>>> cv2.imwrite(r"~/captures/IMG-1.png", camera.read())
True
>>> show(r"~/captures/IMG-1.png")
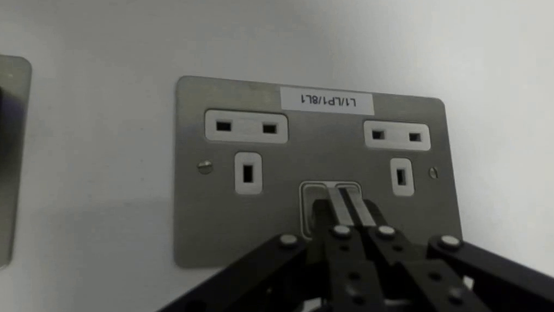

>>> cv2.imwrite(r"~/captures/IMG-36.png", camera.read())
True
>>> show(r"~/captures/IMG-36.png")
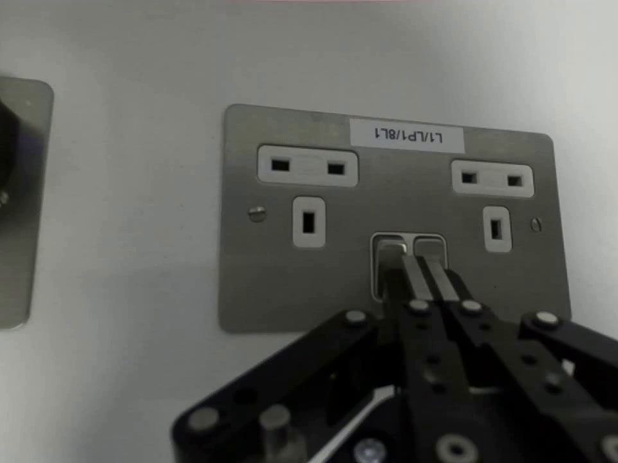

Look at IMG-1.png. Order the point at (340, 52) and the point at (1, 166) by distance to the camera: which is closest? point at (1, 166)
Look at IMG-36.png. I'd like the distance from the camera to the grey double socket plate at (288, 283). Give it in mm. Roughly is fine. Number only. 162
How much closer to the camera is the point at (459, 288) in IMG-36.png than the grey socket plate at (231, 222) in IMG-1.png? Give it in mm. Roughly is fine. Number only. 22
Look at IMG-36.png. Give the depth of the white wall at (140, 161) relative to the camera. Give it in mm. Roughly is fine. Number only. 162
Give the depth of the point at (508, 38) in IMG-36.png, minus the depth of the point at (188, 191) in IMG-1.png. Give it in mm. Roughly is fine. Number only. 41
